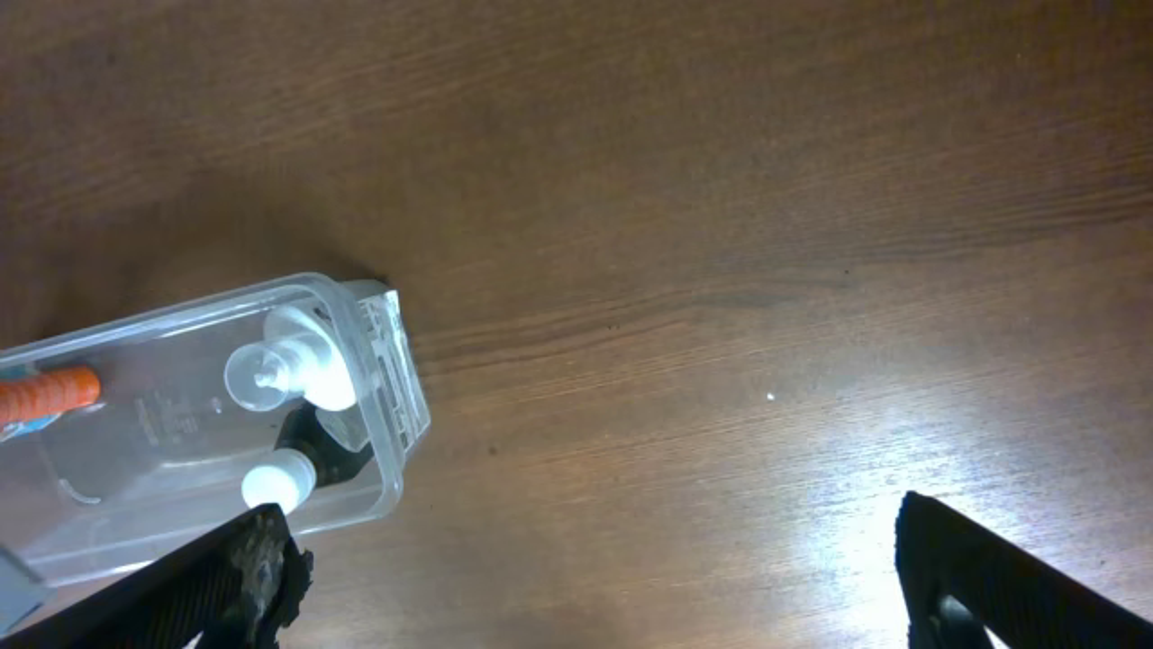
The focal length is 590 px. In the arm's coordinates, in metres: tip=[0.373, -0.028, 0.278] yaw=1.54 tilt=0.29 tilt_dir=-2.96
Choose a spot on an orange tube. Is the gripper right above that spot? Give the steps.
Orange tube: at (58, 390)
Where the gripper would land: (601, 312)
Offset right in the image ≈ -0.356 m
Offset up in the image ≈ -0.053 m
Image right, in the arm's axes = (cos(yaw), sin(yaw)) = (cos(1.54), sin(1.54)) = (0.031, 1.000)
Image up, in the arm's axes = (-sin(yaw), cos(yaw)) = (-1.000, 0.031)
Move = offset right × image right + offset up × image up = -0.356 × (0.031, 1.000) + (-0.053) × (-1.000, 0.031) = (0.042, -0.358) m
Target = tip + move = (0.373, -0.028) + (0.042, -0.358) = (0.415, -0.386) m
Distance to move = √(0.042² + (-0.358)²) = 0.360 m
Lined up (within 0.02 m)? 0.360 ≥ 0.02, so no
